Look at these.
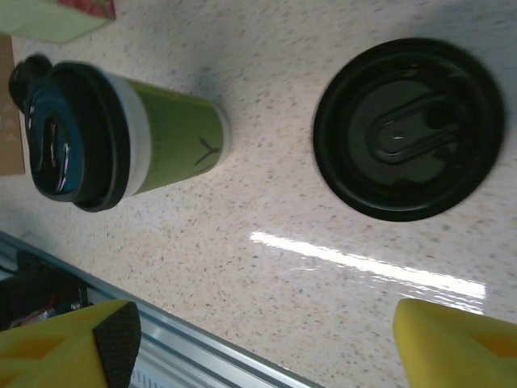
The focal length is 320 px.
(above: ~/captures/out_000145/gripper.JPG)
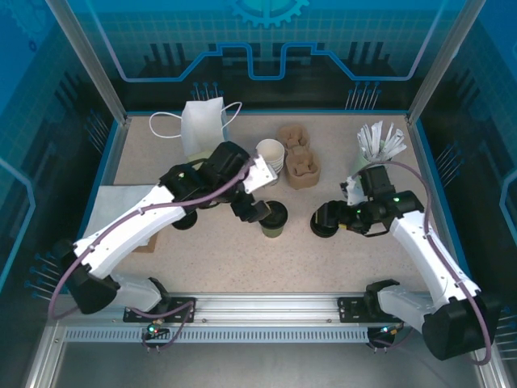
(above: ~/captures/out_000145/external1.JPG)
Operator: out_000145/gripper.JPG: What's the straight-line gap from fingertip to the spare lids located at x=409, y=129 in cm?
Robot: 13.0
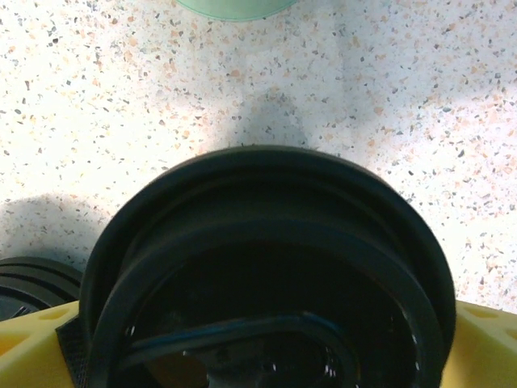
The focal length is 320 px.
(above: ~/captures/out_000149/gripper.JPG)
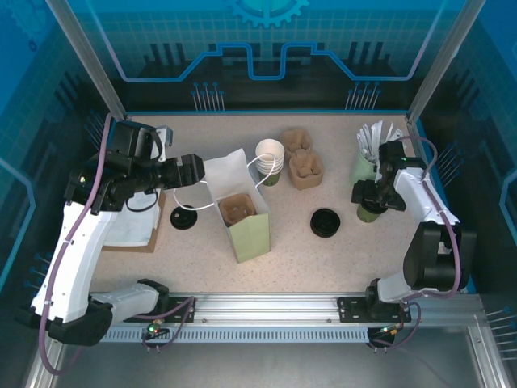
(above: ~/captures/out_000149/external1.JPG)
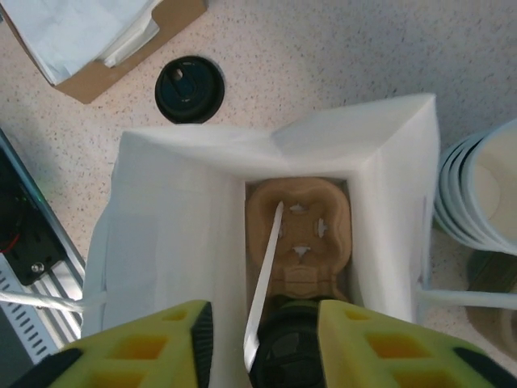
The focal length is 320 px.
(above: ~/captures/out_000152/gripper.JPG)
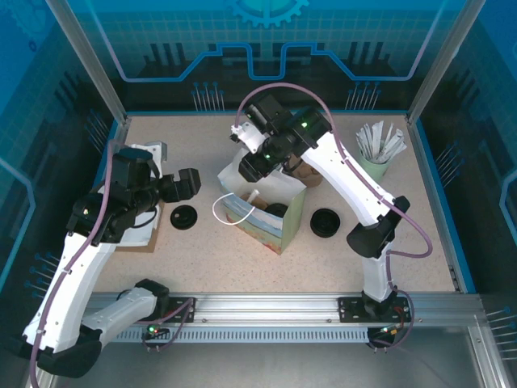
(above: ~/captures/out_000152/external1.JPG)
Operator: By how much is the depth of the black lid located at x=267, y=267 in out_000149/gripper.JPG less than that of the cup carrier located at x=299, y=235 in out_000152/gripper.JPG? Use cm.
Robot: 29.4
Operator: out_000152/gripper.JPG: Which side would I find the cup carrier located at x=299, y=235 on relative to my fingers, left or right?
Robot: right
